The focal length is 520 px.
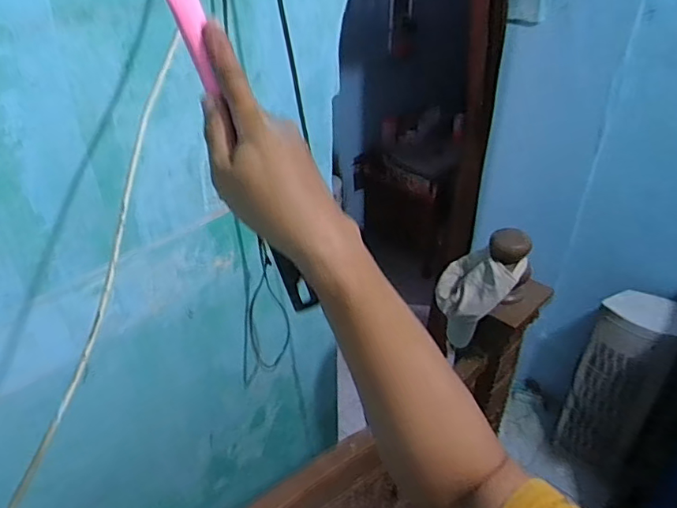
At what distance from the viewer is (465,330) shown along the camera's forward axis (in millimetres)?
1164

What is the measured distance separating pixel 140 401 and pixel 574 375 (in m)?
1.659

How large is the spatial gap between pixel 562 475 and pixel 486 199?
1.275 m

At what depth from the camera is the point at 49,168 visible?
0.836m

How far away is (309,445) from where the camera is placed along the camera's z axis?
1625 millimetres

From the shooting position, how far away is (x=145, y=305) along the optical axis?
3.566ft

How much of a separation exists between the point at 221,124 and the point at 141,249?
0.727 m

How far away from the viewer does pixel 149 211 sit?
3.329ft

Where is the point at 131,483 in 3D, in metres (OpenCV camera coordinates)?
(-0.492, 0.547, 1.240)

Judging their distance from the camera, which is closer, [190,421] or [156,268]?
[156,268]

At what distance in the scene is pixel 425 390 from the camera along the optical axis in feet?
1.237

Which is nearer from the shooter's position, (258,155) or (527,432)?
(258,155)

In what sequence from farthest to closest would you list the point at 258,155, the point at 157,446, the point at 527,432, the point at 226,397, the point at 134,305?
the point at 527,432
the point at 226,397
the point at 157,446
the point at 134,305
the point at 258,155

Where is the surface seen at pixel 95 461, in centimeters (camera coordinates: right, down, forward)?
(-54.3, 46.2, 116.3)

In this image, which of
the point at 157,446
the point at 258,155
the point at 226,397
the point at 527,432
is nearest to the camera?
the point at 258,155

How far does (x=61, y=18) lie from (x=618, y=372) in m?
2.035

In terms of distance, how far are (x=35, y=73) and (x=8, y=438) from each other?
0.668m

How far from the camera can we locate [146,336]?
112.6cm

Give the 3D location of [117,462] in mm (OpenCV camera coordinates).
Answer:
(-509, 480, 1198)

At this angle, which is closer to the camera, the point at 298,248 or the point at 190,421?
the point at 298,248

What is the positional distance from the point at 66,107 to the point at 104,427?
2.276ft

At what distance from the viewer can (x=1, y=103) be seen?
0.750 m

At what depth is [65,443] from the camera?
109.2cm
